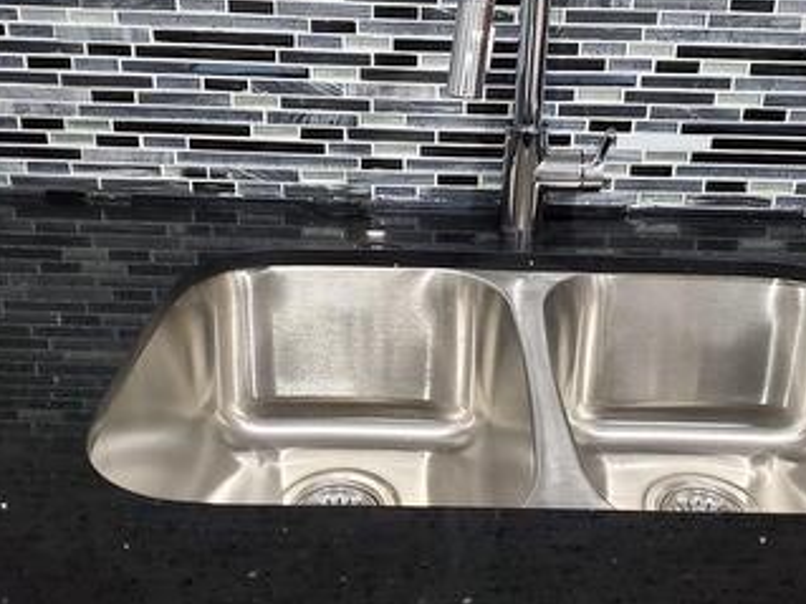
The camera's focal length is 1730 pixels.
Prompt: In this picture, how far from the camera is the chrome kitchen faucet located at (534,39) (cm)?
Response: Approximately 169.2 centimeters.

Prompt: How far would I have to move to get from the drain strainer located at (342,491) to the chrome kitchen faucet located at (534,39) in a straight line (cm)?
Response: It comes to 48.5 centimeters.

